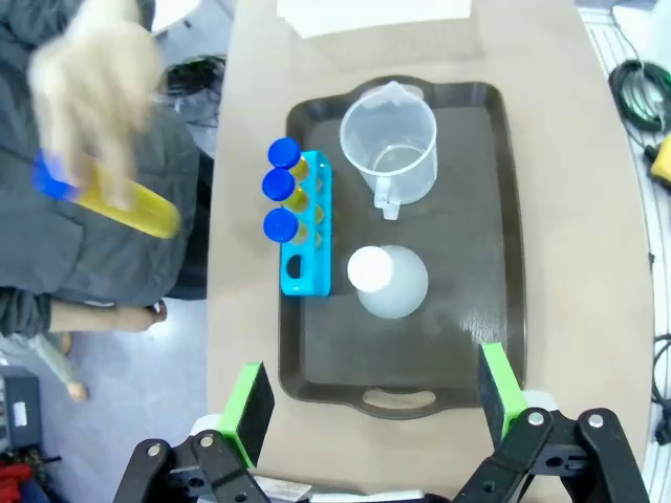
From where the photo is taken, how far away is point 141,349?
64.77 inches

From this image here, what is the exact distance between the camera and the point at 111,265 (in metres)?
0.541

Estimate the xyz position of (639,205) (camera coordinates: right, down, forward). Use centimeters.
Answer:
(38.6, -6.6, 37.4)

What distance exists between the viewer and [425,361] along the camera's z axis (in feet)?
1.390

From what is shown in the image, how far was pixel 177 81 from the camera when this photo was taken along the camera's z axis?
5.462 feet

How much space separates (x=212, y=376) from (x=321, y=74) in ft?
1.540

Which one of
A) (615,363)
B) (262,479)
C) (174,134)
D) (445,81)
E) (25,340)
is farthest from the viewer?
(25,340)

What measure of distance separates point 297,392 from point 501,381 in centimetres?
36.5

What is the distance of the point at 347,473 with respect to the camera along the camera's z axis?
0.430m

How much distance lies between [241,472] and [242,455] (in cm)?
2.3

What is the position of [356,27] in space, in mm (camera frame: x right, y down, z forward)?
(31, -357, 517)

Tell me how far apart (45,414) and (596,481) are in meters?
2.843

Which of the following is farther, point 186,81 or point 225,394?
point 186,81

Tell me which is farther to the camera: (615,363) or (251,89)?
(251,89)

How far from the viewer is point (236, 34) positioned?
1.939 feet

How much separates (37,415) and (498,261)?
2.802m

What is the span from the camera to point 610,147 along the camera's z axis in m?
0.394

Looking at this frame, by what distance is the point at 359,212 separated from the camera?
472 millimetres

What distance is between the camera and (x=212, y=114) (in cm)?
167.4

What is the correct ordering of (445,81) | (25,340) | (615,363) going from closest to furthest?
(615,363) < (445,81) < (25,340)

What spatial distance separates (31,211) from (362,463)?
54.2cm

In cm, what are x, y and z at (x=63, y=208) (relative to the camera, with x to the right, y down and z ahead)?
(-38.0, -6.9, 43.1)

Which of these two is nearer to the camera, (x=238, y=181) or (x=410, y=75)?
(x=410, y=75)
